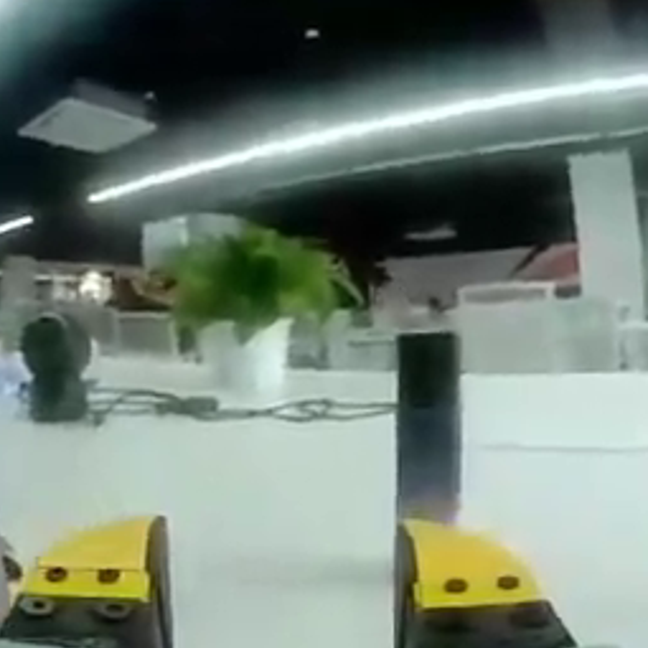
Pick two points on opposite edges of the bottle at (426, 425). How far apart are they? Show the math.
Physical size ~ 2.9 cm
Endpoints: (397, 425), (461, 425)
Size in the image = 461 - 397 = 64 px
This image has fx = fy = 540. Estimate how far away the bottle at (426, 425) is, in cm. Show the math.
Distance = focal length * physical size / size in the image = 540 * 2.9 / 64 = 24.5 cm
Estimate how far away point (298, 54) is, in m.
3.366
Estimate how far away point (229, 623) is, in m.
0.194
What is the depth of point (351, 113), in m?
4.149
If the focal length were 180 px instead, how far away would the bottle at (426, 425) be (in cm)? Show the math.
Distance = focal length * physical size / size in the image = 180 * 2.9 / 64 = 8.2 cm
